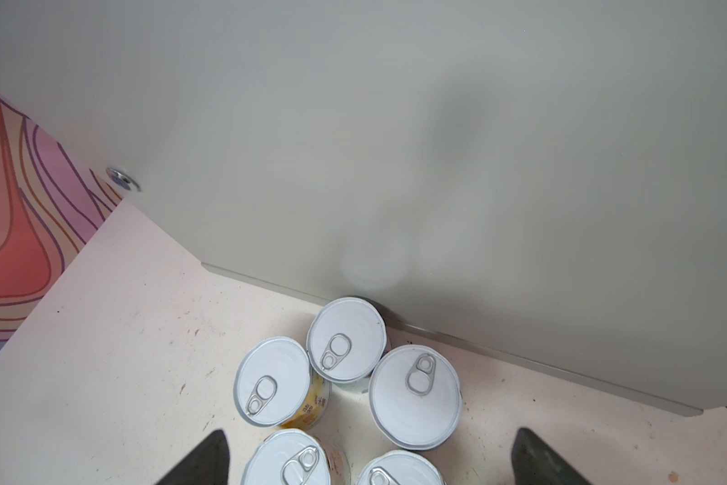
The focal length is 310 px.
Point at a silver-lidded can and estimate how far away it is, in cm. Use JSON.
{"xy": [348, 328], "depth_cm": 28.4}
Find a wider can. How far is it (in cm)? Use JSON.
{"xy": [281, 392], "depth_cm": 27.0}
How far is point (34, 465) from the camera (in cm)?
35.2
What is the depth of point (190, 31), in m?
0.120
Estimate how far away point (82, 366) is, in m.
0.403
